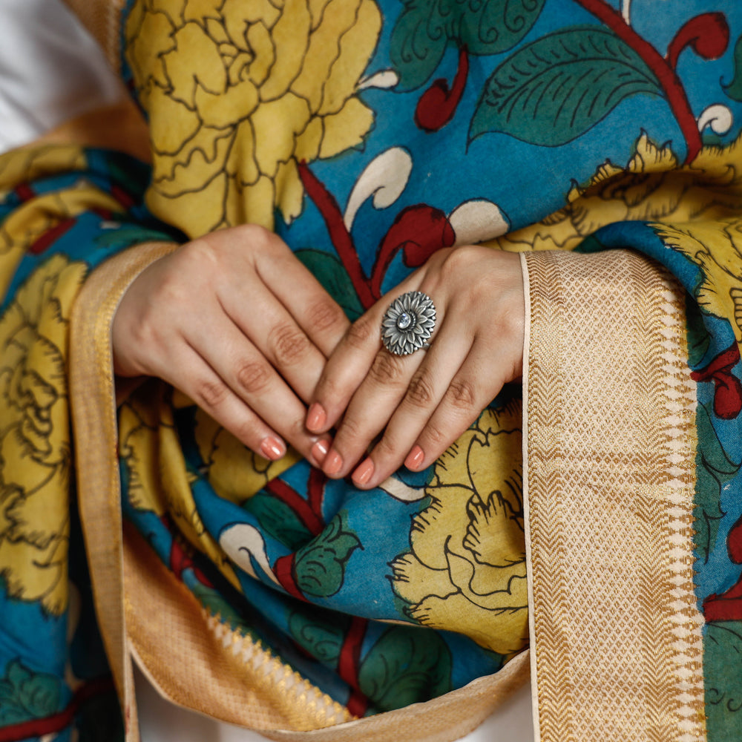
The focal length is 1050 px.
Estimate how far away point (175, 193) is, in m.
0.616
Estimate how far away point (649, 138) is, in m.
0.523
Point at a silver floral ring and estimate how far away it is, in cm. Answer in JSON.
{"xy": [408, 323], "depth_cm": 51.9}
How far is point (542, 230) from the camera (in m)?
0.573
